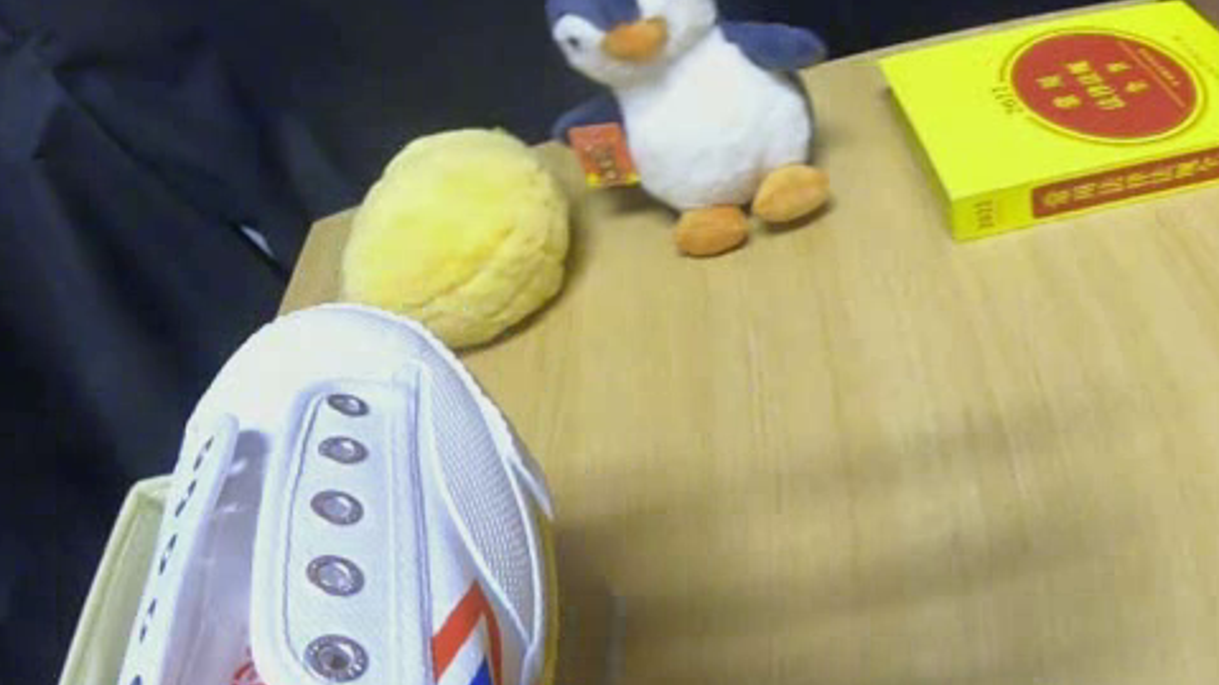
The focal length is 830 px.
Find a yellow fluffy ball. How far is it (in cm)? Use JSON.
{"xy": [456, 225], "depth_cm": 50.9}
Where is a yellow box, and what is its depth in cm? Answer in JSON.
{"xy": [1090, 110], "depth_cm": 39.4}
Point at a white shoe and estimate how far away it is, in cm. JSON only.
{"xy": [344, 607], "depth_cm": 13.0}
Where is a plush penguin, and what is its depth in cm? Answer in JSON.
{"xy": [696, 67], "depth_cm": 46.0}
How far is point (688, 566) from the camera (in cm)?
39.5
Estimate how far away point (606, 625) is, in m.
0.394
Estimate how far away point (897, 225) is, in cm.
46.8
